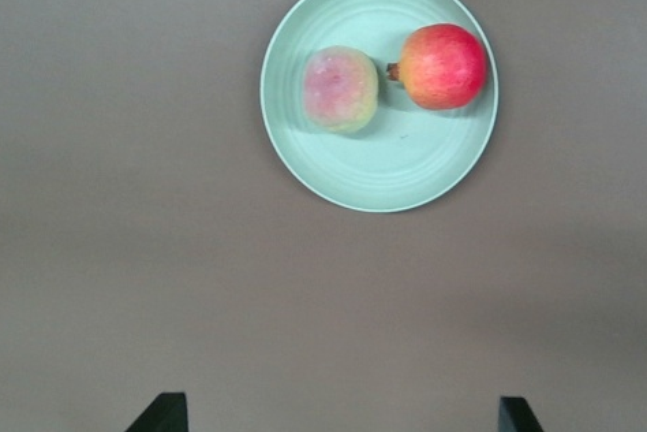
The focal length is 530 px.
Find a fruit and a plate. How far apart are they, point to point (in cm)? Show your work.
Fruit: at (441, 63), depth ~ 46.0 cm
Plate: at (414, 152), depth ~ 53.3 cm
Gap in the image plane ~ 7.1 cm
Depth gap = 53.3 - 46.0 = 7.3 cm
Total distance = sqrt(gap in the image plane**2 + depth gap**2) = sqrt(7.1**2 + 7.3**2) = 10.2 cm
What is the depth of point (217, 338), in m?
0.606
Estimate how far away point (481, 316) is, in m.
0.578
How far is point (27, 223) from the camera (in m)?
0.585
